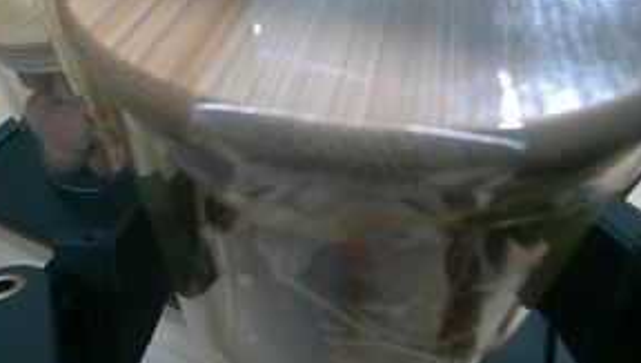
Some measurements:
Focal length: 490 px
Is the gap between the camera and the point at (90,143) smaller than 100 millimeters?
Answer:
nope
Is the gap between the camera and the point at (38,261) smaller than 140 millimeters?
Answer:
nope
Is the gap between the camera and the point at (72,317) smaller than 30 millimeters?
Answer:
nope
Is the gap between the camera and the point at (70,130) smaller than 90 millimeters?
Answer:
nope
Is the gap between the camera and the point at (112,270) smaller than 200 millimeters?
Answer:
yep
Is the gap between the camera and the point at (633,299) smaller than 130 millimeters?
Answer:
yep
